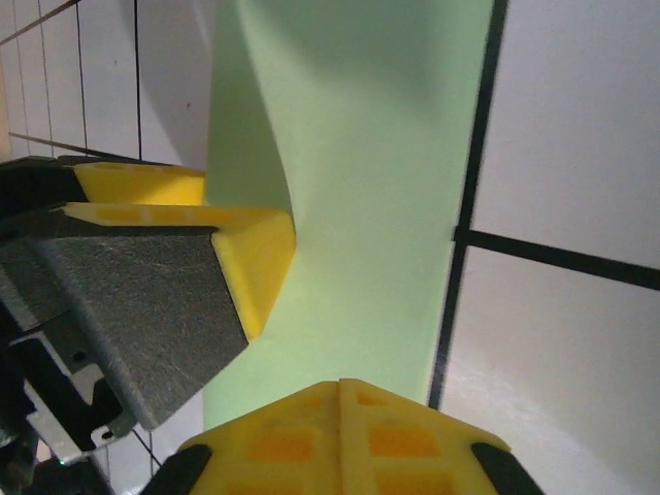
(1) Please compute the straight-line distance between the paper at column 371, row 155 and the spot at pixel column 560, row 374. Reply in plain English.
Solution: The direct distance between the paper at column 371, row 155 and the spot at pixel column 560, row 374 works out to 73 millimeters.
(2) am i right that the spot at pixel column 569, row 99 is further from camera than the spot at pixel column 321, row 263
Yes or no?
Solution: No.
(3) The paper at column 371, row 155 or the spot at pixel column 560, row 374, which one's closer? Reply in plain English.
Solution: Of the spot at pixel column 560, row 374 and the paper at column 371, row 155, the lower depth value goes to the spot at pixel column 560, row 374.
